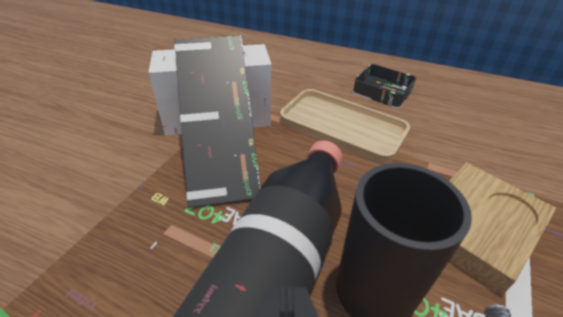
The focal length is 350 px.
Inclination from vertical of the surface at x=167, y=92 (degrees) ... 0
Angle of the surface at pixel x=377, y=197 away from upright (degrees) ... 1
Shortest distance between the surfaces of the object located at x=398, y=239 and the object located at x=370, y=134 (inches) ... 4.5
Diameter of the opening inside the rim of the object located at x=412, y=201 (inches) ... 2.1
